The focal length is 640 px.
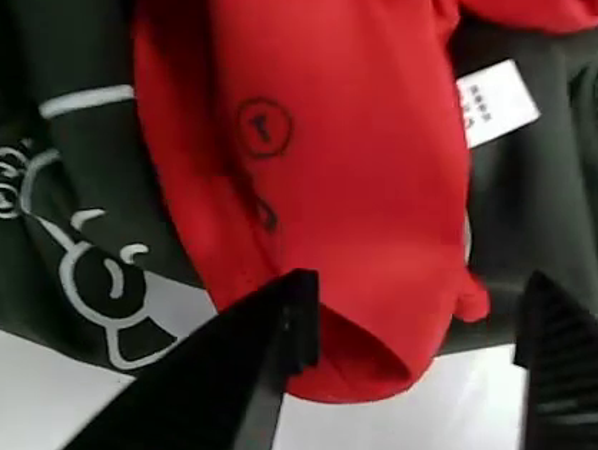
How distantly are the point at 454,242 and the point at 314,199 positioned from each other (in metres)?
0.032

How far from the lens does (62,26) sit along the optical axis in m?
0.151

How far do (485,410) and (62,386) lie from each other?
14.4cm

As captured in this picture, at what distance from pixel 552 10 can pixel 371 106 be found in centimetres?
4.7

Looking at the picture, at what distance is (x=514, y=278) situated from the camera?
0.154m

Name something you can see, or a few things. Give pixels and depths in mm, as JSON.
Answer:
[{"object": "red shirt", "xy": [322, 69], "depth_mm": 133}, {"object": "dark shirt", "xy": [591, 199], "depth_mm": 143}]

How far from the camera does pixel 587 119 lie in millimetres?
139

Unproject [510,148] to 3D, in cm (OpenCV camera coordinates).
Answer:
(4.7, -1.7, 14.1)

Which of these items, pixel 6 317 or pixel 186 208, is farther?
pixel 6 317

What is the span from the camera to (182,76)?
155 millimetres

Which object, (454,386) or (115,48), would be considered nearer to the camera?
(115,48)

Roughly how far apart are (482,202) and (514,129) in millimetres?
19

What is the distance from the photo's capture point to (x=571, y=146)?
0.138 metres

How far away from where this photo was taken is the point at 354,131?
0.445ft

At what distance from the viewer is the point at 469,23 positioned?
14.6 centimetres

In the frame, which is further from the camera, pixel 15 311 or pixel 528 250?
pixel 15 311

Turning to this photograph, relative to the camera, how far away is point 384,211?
0.462ft

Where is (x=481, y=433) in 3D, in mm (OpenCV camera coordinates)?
(60, 68, 211)
